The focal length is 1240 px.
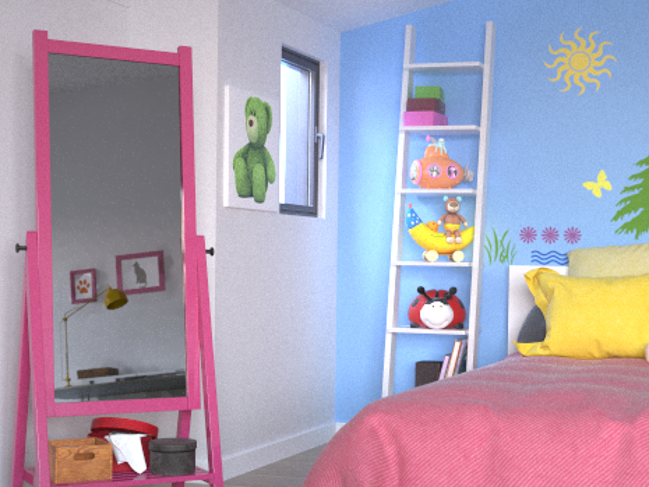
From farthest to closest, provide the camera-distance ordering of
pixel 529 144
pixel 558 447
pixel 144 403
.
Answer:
pixel 529 144 > pixel 144 403 > pixel 558 447

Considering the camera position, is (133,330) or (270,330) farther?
(270,330)

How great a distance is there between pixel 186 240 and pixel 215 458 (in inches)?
26.8

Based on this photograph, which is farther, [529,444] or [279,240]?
[279,240]

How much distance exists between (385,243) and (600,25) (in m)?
1.33

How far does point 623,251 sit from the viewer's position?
4913 mm

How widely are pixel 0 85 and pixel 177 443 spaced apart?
124 centimetres

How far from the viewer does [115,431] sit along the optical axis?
378cm

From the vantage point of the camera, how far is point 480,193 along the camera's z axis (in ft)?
17.0

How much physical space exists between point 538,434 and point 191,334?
122 cm

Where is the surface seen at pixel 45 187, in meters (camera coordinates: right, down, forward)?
(-0.81, -0.16, 3.72)

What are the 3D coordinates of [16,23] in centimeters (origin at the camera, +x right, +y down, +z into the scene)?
(-97, -69, 404)

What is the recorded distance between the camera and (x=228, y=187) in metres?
4.57

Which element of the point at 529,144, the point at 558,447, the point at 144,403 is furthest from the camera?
the point at 529,144

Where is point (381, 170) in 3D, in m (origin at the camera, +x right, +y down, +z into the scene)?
(0.26, -0.32, 5.57)

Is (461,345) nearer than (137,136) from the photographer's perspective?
No

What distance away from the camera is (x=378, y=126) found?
5572 millimetres

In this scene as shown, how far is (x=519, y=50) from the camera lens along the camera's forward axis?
210 inches

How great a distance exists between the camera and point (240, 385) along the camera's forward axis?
4717mm

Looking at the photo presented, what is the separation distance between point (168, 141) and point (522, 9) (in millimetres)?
2071

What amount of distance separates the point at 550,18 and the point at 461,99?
52cm

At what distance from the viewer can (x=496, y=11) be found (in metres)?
5.38

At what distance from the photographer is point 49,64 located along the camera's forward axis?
3774mm
